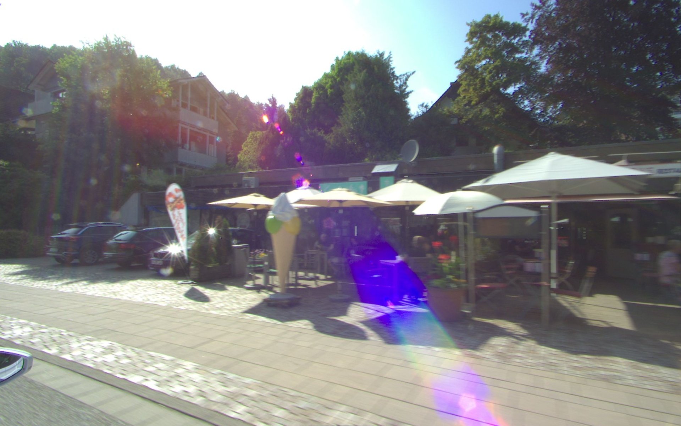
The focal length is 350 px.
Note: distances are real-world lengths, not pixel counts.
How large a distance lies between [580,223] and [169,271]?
21.6 metres

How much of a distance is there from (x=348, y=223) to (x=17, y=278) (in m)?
11.2

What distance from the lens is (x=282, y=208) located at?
21.6ft

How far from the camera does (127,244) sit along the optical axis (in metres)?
11.7

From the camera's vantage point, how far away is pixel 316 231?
14.4 meters

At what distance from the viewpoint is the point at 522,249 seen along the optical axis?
36.8 ft

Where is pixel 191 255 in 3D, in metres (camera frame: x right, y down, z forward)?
(-4.10, 0.94, 9.57)

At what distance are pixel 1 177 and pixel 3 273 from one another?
40.4ft

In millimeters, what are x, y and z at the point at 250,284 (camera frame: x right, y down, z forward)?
(-2220, 1529, 8572)

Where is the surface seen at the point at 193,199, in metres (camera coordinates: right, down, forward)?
(-7.07, -0.91, 16.72)

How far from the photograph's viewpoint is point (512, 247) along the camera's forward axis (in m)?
11.3

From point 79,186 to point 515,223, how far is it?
28.6m

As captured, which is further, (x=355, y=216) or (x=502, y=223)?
(x=355, y=216)

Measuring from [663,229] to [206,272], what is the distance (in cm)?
1230

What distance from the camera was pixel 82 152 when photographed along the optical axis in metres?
22.5

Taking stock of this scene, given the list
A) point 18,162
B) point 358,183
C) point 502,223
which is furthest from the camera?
point 18,162

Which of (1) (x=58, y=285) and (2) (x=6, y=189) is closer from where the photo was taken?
(1) (x=58, y=285)

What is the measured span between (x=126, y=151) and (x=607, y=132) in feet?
123

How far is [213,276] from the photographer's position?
9.77 m

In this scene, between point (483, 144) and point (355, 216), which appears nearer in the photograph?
point (355, 216)

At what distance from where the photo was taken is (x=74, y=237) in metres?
12.7

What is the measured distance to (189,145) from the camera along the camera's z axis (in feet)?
102

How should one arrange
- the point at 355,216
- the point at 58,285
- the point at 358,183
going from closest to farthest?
the point at 58,285, the point at 358,183, the point at 355,216
